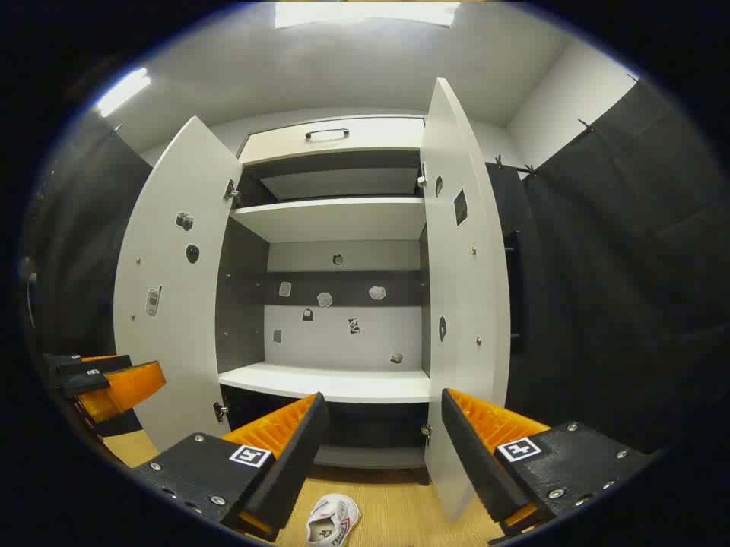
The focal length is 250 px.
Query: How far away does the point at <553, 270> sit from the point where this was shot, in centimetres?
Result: about 80.5 cm
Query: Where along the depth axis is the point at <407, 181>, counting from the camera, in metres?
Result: about 0.683 m
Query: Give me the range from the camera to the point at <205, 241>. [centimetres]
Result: about 43.6 cm
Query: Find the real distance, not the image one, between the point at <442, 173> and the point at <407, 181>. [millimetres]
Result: about 383 mm
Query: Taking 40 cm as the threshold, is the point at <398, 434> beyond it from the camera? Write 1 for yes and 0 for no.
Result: 1
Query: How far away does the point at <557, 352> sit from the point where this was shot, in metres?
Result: about 0.688 m
